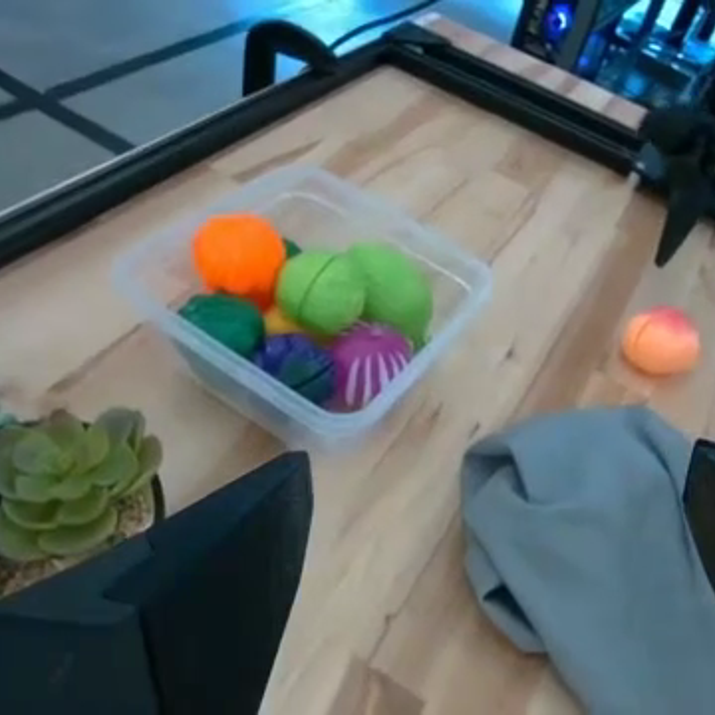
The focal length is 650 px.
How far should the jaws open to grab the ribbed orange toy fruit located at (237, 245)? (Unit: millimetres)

51 mm

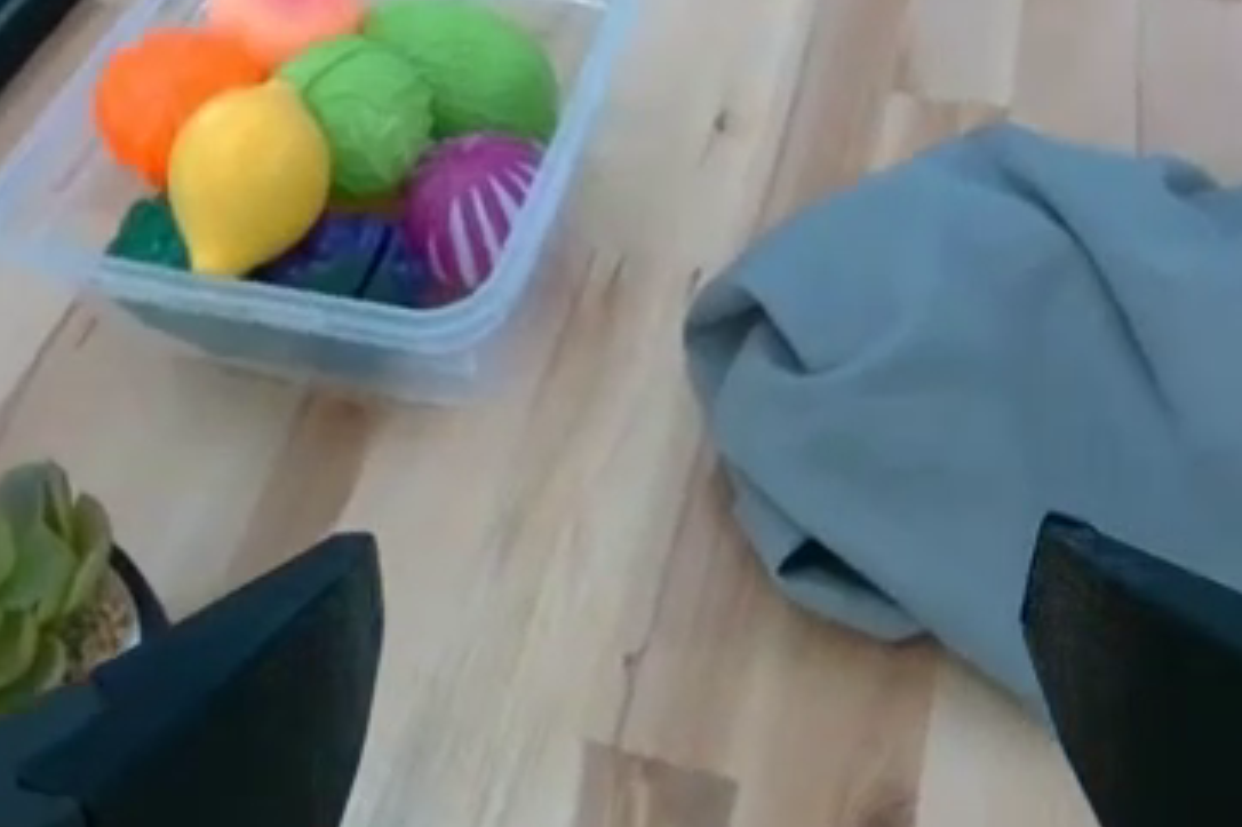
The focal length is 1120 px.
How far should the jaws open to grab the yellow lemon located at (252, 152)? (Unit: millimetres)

44 mm

